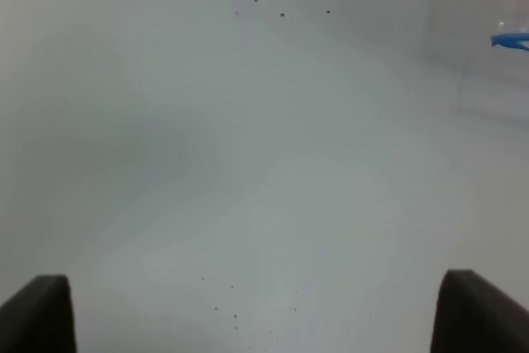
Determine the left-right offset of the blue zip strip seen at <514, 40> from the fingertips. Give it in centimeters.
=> right: 19.6 cm
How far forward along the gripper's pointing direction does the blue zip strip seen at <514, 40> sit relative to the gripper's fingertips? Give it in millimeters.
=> 368 mm
